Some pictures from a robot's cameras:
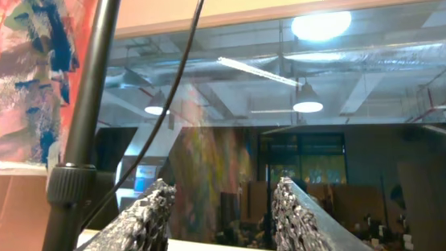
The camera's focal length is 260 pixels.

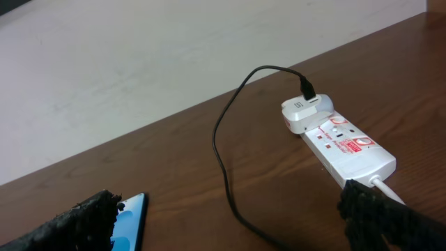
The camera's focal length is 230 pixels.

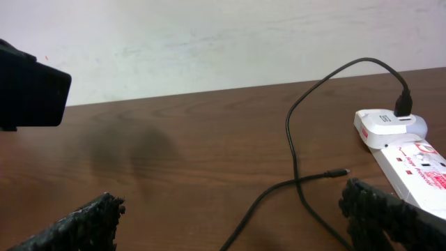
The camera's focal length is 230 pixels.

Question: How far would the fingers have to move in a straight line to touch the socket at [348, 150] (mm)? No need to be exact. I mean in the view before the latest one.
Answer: 231 millimetres

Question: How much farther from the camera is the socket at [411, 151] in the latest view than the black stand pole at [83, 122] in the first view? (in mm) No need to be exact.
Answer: 81 millimetres

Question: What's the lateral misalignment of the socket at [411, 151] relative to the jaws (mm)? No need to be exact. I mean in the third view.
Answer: 238 millimetres to the right

